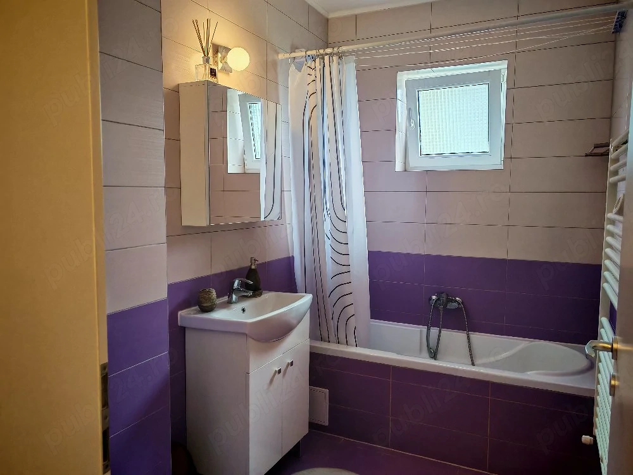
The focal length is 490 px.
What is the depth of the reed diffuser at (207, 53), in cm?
205.4
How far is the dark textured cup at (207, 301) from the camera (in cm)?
220.5
